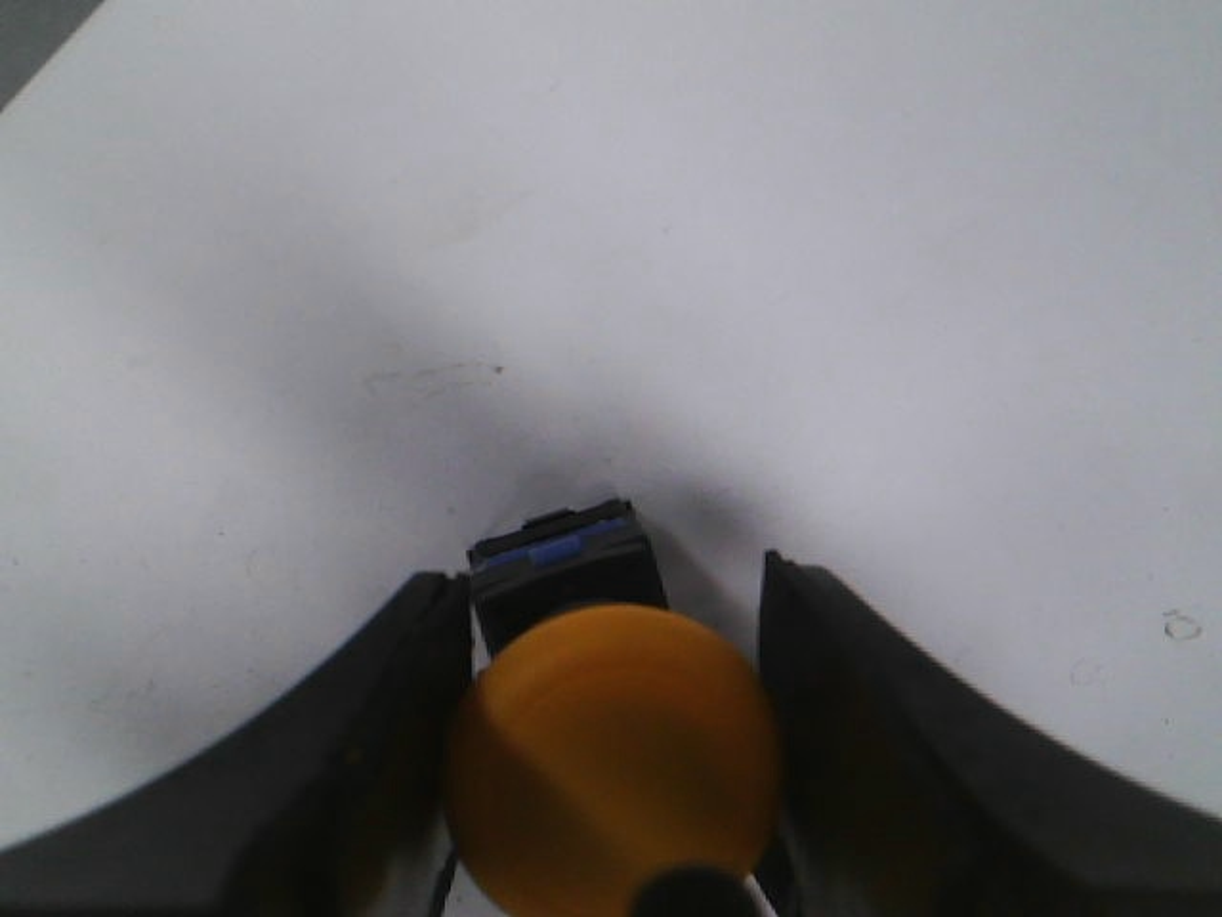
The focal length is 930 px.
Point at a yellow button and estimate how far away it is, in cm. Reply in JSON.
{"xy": [611, 767], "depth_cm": 10.2}
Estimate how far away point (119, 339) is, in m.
0.163
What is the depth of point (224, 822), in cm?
6.7
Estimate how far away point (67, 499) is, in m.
0.163
